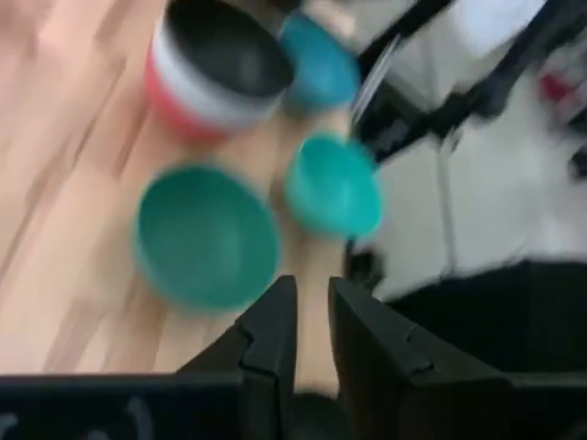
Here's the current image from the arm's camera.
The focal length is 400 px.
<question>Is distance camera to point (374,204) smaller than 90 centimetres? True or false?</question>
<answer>True</answer>
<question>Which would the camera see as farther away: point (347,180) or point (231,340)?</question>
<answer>Point (347,180)</answer>
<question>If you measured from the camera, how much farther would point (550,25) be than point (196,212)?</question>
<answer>Around 30.4 centimetres</answer>
